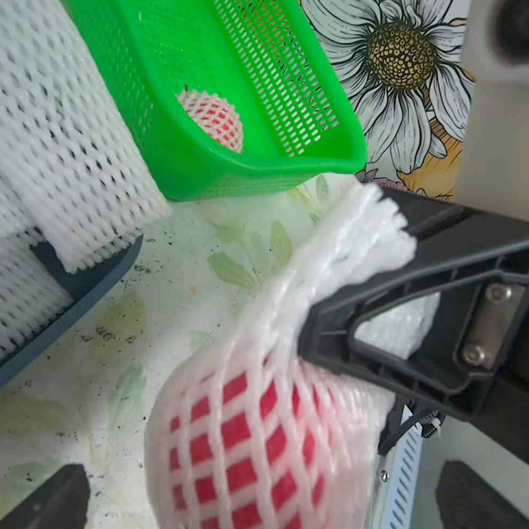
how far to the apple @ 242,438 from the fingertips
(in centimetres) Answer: 1.8 centimetres away.
